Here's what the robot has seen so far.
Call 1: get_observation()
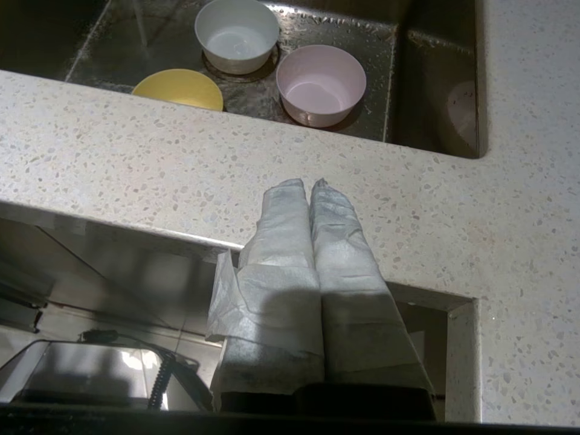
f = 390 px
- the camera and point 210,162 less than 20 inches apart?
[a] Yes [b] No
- a
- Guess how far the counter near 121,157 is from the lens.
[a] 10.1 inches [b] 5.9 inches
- a
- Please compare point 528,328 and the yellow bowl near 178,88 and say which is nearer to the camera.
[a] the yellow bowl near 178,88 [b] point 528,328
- b
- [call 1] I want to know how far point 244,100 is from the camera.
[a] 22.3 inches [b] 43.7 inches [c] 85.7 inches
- a
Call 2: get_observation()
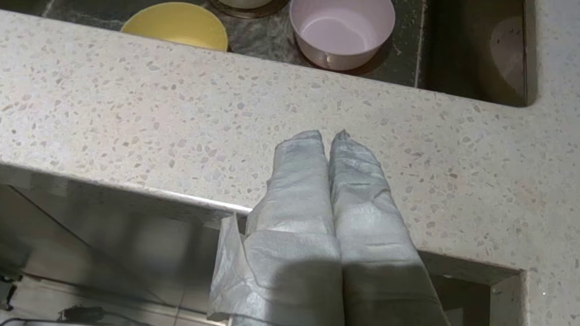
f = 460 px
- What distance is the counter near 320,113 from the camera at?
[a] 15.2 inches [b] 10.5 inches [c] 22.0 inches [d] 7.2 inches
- b
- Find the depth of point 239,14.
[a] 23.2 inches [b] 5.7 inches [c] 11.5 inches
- a
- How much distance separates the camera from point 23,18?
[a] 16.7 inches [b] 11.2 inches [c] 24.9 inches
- b
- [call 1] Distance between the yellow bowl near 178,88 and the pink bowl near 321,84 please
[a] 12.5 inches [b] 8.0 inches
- b
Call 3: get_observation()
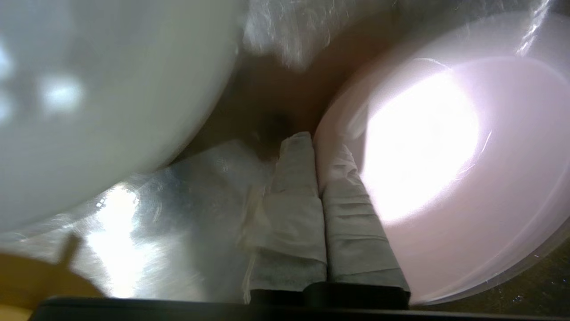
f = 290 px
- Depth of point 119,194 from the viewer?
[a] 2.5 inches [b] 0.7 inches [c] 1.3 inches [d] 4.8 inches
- d
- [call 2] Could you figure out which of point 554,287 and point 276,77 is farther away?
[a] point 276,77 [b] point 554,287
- a
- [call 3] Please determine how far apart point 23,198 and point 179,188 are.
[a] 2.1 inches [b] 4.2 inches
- a
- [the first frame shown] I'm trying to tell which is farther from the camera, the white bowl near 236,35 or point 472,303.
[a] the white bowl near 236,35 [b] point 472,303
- a
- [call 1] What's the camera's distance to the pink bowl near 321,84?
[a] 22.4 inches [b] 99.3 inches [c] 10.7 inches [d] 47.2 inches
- a
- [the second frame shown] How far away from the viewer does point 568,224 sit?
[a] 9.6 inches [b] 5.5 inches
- a
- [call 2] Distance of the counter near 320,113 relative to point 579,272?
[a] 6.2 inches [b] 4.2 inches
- a
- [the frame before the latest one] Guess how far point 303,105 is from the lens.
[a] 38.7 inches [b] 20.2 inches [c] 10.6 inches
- c
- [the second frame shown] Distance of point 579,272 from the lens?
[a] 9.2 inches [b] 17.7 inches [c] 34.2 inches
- a
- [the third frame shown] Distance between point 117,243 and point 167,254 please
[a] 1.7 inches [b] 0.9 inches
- b
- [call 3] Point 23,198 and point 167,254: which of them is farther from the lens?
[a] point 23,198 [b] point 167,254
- b
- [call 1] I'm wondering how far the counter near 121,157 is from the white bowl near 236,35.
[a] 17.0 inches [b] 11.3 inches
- a
